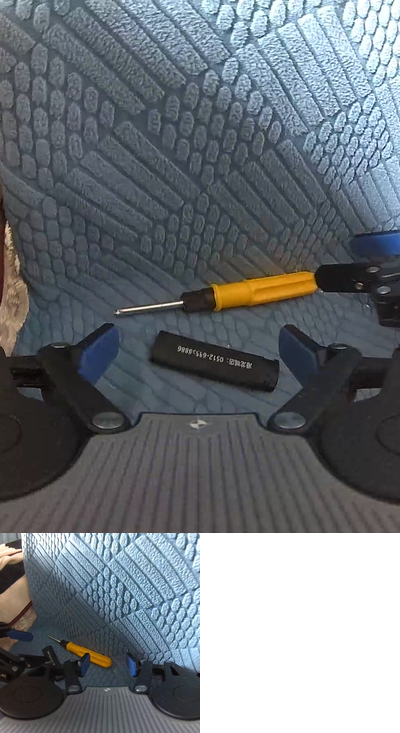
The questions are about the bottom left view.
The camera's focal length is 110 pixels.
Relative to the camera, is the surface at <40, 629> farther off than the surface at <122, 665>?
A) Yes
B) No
A

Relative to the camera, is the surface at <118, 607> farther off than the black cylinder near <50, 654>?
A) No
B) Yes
A

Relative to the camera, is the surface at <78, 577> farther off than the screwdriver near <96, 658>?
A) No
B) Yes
A

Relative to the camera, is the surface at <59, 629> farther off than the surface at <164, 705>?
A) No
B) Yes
B

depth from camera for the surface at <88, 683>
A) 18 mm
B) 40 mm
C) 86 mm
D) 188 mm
D

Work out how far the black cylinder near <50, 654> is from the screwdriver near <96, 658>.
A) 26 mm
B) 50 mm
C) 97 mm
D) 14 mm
C

